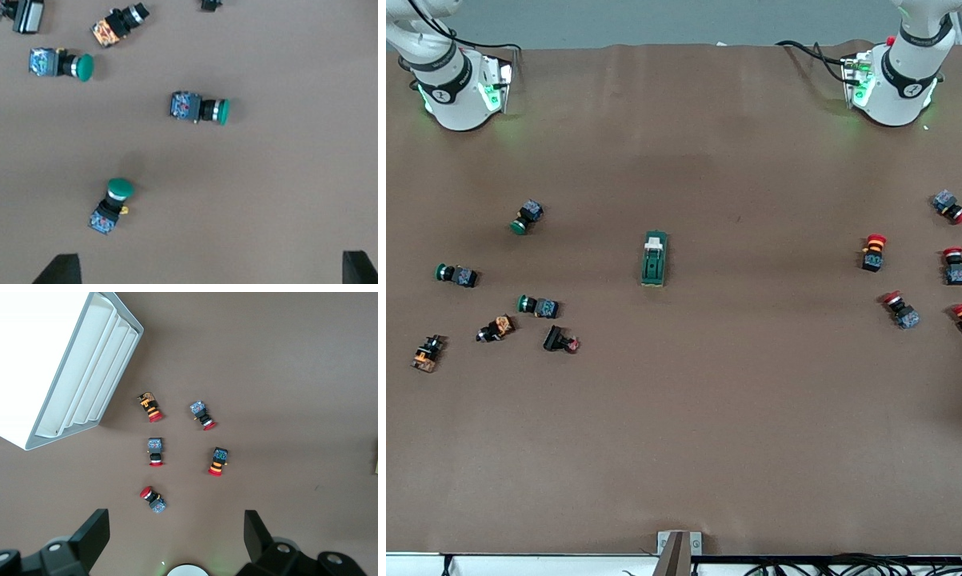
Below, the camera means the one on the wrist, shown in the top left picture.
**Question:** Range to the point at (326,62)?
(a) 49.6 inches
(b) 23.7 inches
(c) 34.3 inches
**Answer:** (b)

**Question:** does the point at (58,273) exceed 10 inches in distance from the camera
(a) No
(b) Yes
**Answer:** (a)

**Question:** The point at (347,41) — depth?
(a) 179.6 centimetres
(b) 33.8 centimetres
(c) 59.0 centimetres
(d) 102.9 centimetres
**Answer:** (c)

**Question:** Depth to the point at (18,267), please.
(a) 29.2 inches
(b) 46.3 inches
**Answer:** (a)

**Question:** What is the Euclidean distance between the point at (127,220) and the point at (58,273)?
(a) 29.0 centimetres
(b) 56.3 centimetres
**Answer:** (b)

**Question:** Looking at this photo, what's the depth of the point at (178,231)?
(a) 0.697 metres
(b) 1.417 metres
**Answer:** (a)

